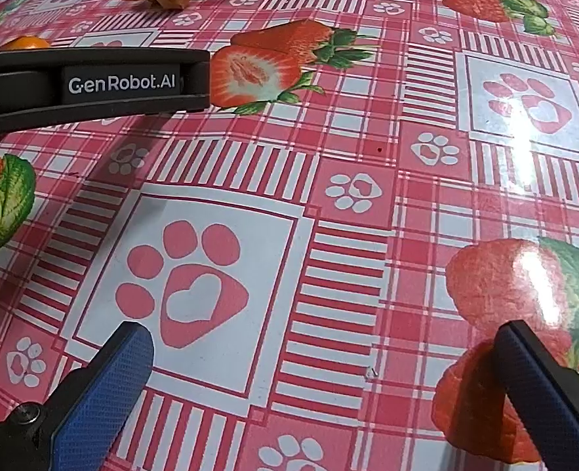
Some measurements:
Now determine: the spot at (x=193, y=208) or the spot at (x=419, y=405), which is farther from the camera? spot at (x=193, y=208)
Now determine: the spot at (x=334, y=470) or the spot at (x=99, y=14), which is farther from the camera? spot at (x=99, y=14)
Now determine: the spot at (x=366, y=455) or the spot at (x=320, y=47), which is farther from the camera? spot at (x=320, y=47)
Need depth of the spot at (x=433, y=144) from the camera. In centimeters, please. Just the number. 15.5
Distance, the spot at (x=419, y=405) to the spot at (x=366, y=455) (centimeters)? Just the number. 2.1
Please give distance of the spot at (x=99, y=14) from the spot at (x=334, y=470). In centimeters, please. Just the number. 32.9
